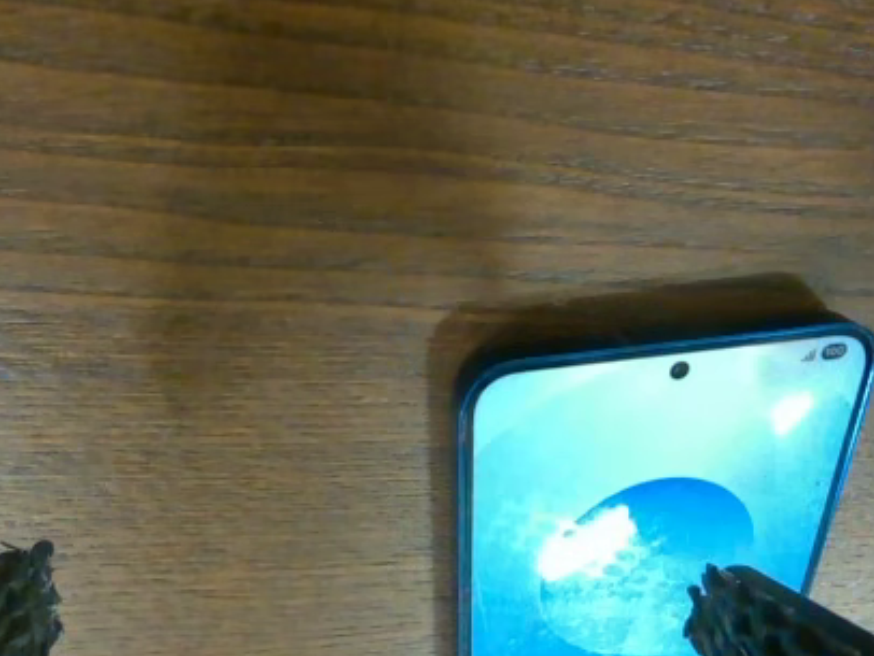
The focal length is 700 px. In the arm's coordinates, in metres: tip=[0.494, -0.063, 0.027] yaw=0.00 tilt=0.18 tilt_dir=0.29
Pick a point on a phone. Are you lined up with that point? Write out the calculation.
Phone: at (657, 454)
Going straight down, the gripper lands at: (352, 464)
Gap right in the picture ≈ 0.054 m
Gap up in the picture ≈ 0.002 m
Picture right, in the arm's axes = (cos(yaw), sin(yaw)) = (cos(0.00), sin(0.00)) = (1.000, 0.000)
Picture up, in the arm's axes = (-sin(yaw), cos(yaw)) = (0.000, 1.000)
Move = gap right × picture right + gap up × picture up = 0.054 × (1.000, 0.000) + 0.002 × (0.000, 1.000) = (0.054, 0.002) m
New position = tip + move = (0.494, -0.063) + (0.054, 0.002) = (0.548, -0.061) m
Distance to move = √(0.054² + 0.002²) = 0.054 m
Lined up (within 0.02 m)? 0.054 ≥ 0.02, so no
